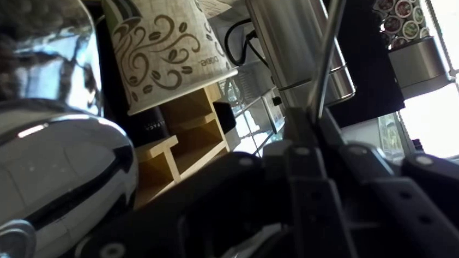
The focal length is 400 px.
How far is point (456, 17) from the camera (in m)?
3.77
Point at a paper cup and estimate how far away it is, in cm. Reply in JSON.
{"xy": [167, 48], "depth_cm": 27.0}
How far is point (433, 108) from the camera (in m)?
3.93
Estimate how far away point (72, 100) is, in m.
0.15
